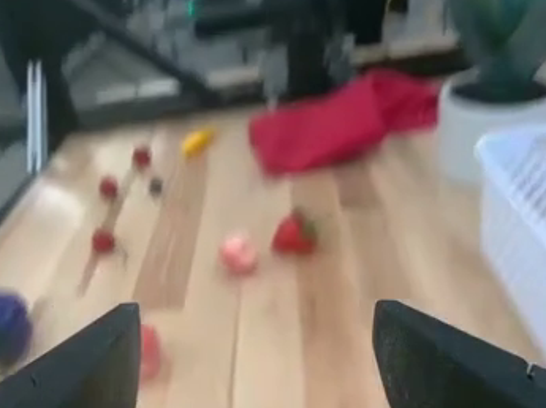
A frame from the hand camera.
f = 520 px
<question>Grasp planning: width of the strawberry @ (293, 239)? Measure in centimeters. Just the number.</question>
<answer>3.2</answer>
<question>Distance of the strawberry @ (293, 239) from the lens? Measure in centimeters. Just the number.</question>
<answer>41.8</answer>
